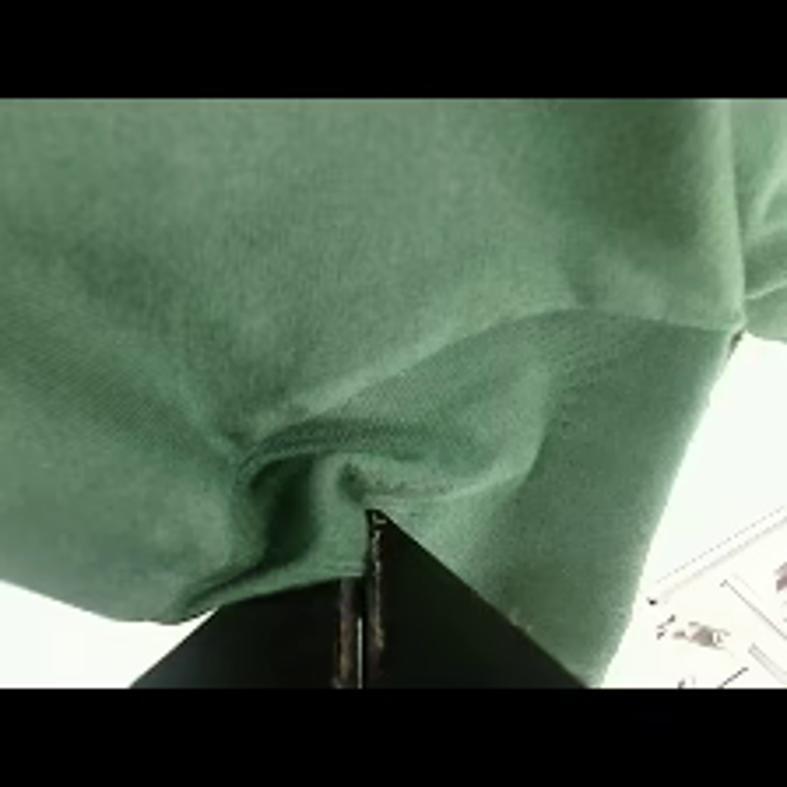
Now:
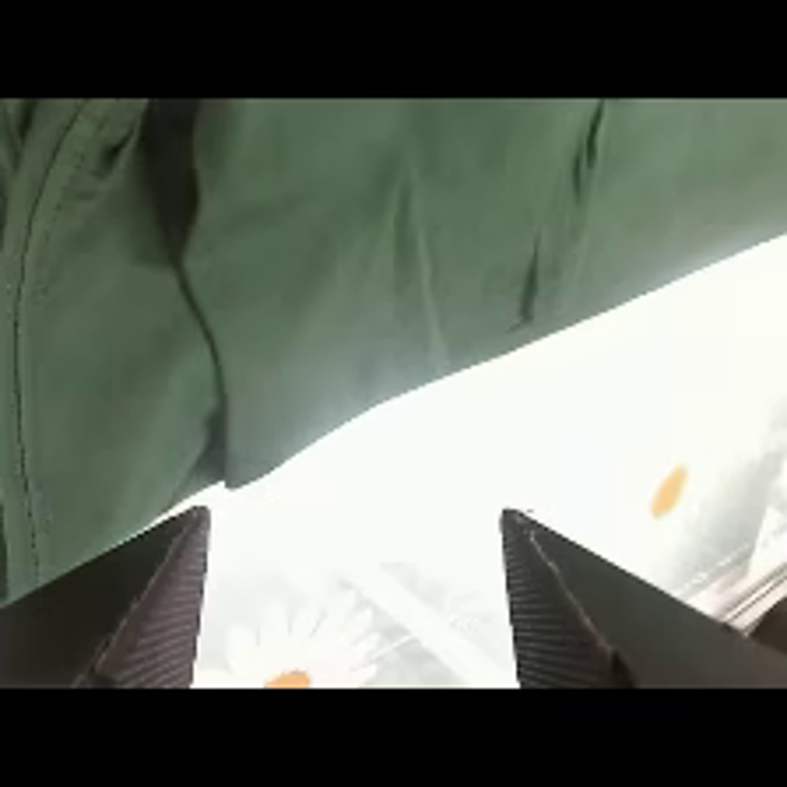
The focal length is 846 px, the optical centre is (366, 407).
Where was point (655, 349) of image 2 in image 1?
out of view
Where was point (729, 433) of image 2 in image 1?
out of view
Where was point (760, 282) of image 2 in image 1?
out of view
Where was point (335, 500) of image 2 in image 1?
out of view
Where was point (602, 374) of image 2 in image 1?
out of view
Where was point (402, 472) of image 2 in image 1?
out of view
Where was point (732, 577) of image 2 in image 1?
out of view
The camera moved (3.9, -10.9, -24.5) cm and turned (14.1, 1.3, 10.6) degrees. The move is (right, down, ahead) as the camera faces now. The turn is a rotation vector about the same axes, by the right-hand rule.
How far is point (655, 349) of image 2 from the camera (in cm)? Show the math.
Same point in image 1: out of view, so can't triangulate
Depth by eye ≈ 46.4 cm
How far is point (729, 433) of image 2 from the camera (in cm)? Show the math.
Same point in image 1: out of view, so can't triangulate
Depth by eye ≈ 57.1 cm
